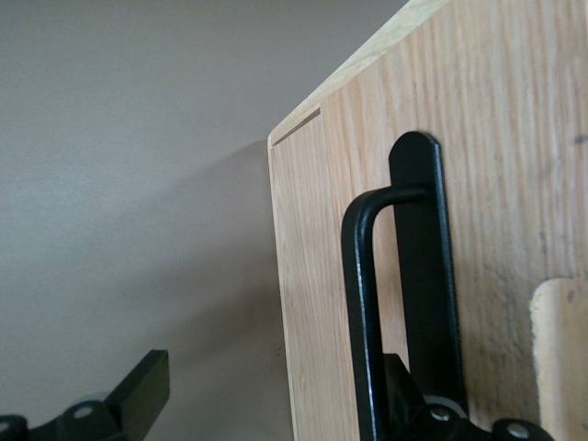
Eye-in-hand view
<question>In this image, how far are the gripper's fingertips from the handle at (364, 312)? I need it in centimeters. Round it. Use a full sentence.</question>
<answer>The straight-line distance between the gripper tips and the handle at (364, 312) is 5 centimeters.</answer>
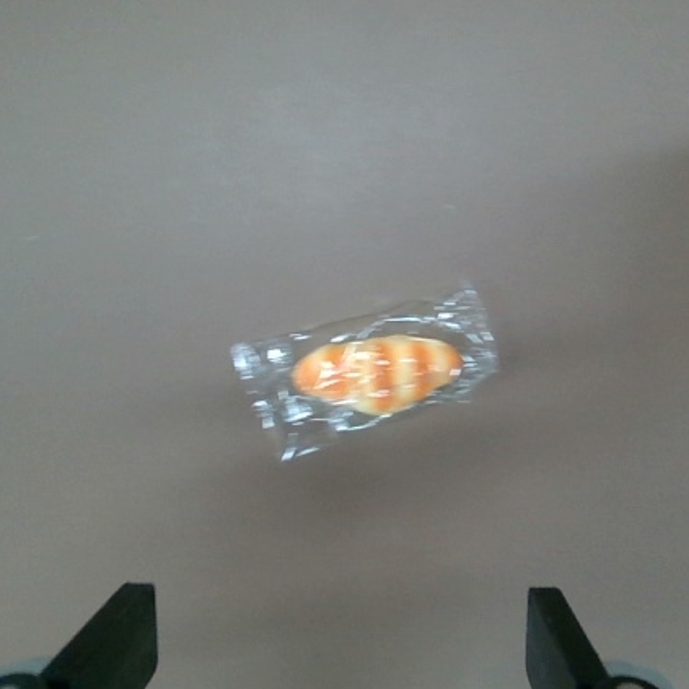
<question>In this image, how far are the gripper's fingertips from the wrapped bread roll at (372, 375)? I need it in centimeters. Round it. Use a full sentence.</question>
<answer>The straight-line distance between the gripper tips and the wrapped bread roll at (372, 375) is 35 centimeters.</answer>
